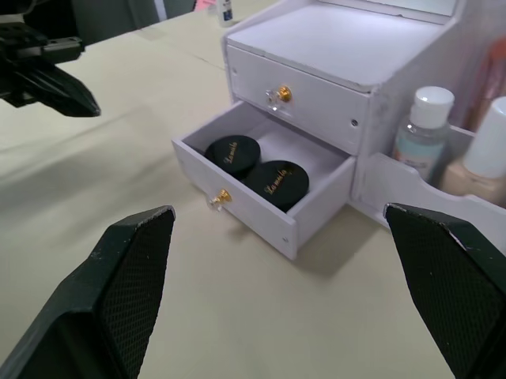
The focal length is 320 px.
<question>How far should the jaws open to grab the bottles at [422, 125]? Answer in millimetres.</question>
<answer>29 millimetres</answer>
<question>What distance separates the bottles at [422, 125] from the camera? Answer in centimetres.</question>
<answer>21.2 centimetres</answer>
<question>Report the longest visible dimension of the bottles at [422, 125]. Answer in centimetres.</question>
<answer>5.6 centimetres</answer>
